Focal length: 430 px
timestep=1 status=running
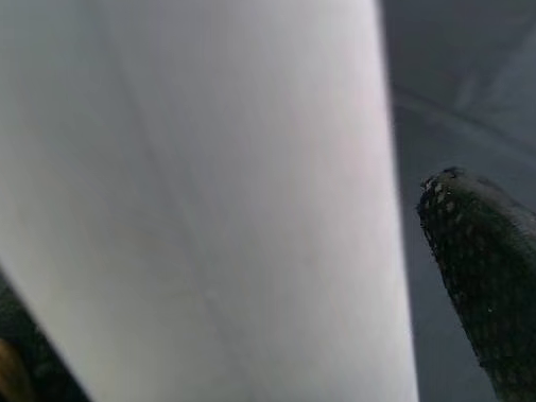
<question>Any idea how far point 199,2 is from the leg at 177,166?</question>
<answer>About 2.0cm, straight-line.</answer>
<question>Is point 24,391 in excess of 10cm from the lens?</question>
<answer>nope</answer>
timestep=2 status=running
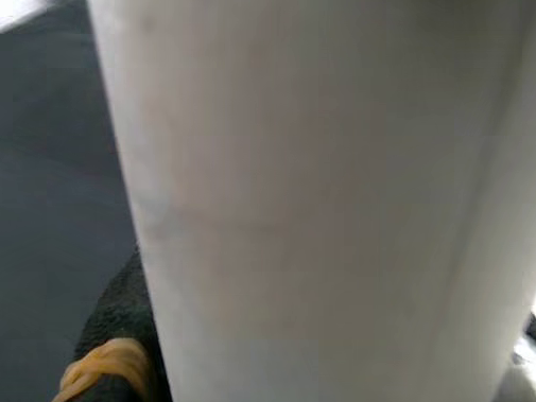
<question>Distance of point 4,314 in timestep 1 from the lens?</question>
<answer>Depth: 6.4cm.</answer>
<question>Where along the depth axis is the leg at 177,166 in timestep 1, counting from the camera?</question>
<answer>Estimated at 5.4cm.</answer>
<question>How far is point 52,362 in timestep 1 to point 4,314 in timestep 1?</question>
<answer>I'd say 1.1cm.</answer>
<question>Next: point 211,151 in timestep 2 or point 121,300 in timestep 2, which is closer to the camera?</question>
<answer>Point 211,151 in timestep 2, by the look of it.</answer>
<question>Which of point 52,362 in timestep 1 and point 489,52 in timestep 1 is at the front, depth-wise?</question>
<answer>The nearer one is point 52,362 in timestep 1.</answer>
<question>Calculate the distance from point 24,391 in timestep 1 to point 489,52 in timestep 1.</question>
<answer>Roughly 33.2cm.</answer>
